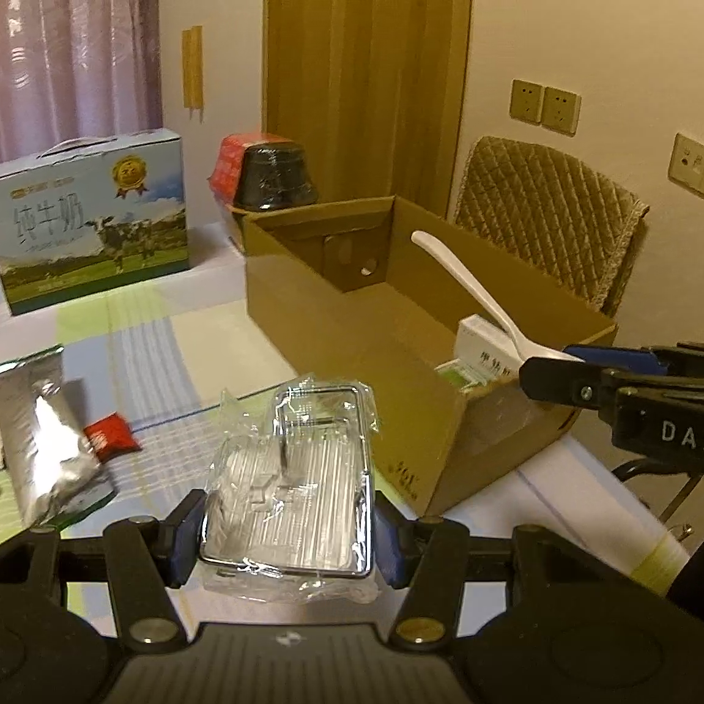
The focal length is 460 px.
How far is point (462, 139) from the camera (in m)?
0.882
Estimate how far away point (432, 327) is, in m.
0.533
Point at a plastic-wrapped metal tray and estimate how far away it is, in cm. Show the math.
Pixel: (288, 496)
Endpoints: (210, 476), (372, 479)
Size in pixels = sqrt((372 - 210)^2 + (479 - 476)^2) = 162 px
Real size ≈ 5.1 cm
Distance from the camera = focal length * real size / size in pixels = 460 * 5.1 / 162 = 14.5 cm
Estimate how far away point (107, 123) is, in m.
1.122
